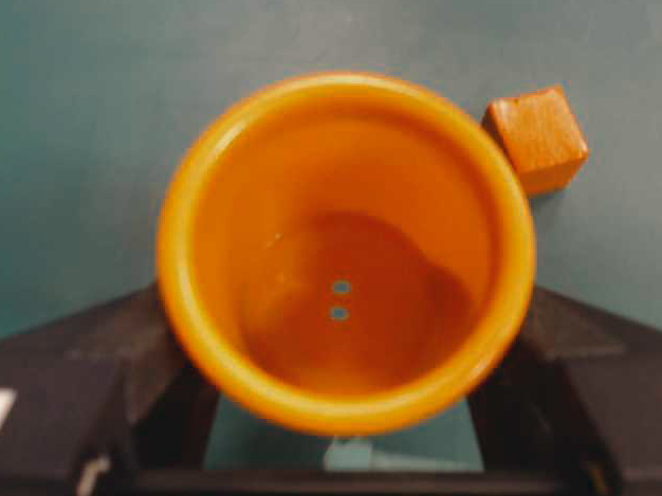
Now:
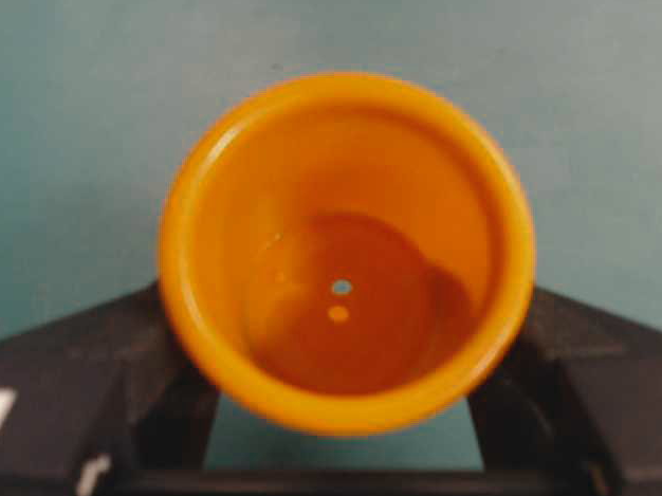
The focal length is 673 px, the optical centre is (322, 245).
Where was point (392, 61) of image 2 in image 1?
out of view
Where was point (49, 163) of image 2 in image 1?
out of view
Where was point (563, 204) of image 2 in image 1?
out of view
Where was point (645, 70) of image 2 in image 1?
out of view
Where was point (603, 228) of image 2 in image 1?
out of view
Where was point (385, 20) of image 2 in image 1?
out of view
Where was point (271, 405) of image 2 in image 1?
moved
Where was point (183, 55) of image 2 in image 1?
out of view
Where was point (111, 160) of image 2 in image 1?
out of view
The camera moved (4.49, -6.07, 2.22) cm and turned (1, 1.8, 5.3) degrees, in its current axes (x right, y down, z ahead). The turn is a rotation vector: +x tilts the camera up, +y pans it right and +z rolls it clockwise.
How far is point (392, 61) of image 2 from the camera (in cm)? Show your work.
Match in image 1: out of view, so can't triangulate
Depth ~ 23.3 cm
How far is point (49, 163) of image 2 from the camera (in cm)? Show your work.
Match in image 1: out of view, so can't triangulate
Depth ~ 22.2 cm
